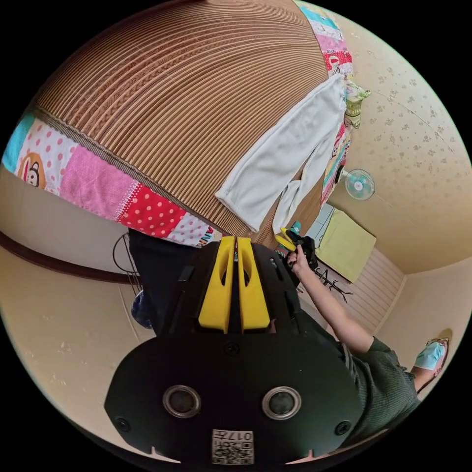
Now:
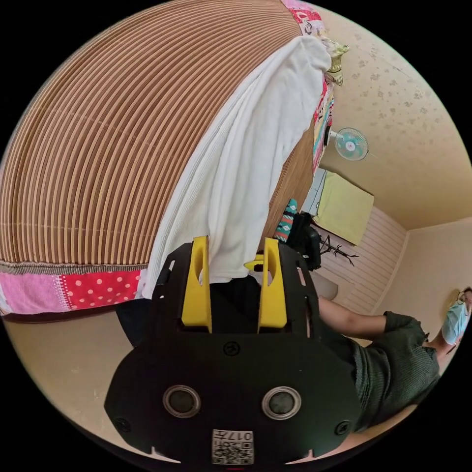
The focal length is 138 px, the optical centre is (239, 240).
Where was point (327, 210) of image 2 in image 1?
[329, 244]
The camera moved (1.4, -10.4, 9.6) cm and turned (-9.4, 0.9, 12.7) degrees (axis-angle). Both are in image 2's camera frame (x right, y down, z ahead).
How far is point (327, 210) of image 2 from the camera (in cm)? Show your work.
In image 1: (329, 244)
Lens distortion: too large to triangulate
Estimated depth ≈ 181.2 cm
